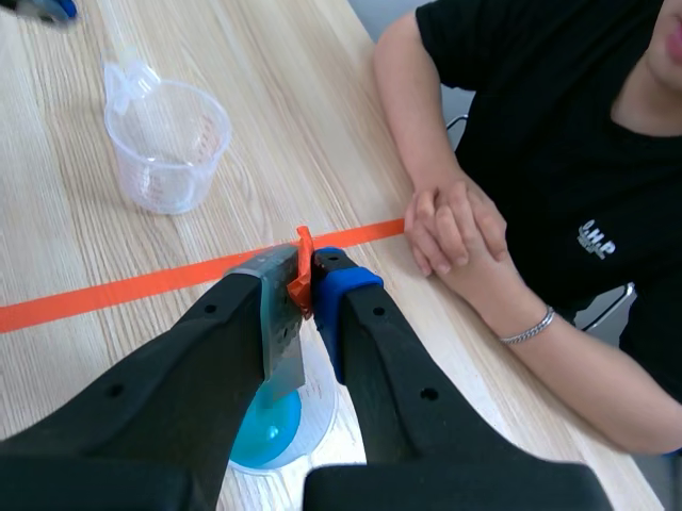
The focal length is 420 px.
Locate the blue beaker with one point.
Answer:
(279,423)

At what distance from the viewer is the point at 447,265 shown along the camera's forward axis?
0.445m

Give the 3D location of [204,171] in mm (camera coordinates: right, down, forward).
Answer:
(-113, -64, 328)

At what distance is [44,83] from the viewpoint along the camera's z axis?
39.2 centimetres

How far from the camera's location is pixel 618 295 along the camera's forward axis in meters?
0.835

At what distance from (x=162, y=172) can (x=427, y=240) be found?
26.7 cm

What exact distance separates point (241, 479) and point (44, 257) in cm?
23.0

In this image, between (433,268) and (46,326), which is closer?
(46,326)

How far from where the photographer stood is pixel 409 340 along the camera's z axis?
0.264 feet

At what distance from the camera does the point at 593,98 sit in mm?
476

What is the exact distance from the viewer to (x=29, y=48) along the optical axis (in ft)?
1.323

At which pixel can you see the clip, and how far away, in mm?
(302, 273), 123 mm

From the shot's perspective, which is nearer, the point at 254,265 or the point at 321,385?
the point at 254,265

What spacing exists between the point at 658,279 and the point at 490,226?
233mm

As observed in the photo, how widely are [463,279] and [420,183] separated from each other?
13.8 centimetres

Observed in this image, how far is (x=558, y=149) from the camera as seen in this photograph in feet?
1.685

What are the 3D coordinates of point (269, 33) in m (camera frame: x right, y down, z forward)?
(-0.108, -0.303, 0.569)

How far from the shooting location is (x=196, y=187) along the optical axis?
34.8 centimetres

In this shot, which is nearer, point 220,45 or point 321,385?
point 321,385
